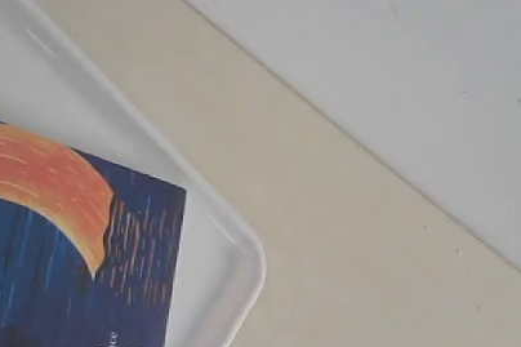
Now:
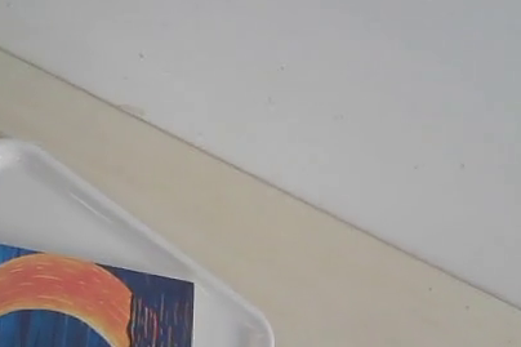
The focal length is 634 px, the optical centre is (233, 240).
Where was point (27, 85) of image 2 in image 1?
out of view
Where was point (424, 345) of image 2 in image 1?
[413, 288]
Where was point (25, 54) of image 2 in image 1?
out of view
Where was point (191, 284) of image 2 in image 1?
[183, 191]
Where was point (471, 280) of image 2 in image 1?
[467, 224]
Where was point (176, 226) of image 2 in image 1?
[169, 114]
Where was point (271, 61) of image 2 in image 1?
out of view
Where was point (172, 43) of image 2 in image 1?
out of view
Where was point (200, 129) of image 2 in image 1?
out of view
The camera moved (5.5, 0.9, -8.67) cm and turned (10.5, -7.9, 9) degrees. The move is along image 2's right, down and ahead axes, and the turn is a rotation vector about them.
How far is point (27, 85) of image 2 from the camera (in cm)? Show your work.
Match in image 1: out of view, so can't triangulate
Depth ~ 49.5 cm
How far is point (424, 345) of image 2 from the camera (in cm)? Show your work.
Match in image 1: (413, 288)
Lens distortion: small
Corrected for the turn = (413, 288) rotated by (-10.5, 7.9, -9) degrees = (534, 374)
Parallax in x = 534 - 424 = 110 px
Pixels from centre = 534 - 233 = 301 px
Depth = (focal length * move right - pixels from centre * move ahead) / parallax = (634 * 5.5 - 301 * (-8.67)) / 110 = (3487 - (-2609.67)) / 110 = 6096.67 / 110 = 55.4 cm
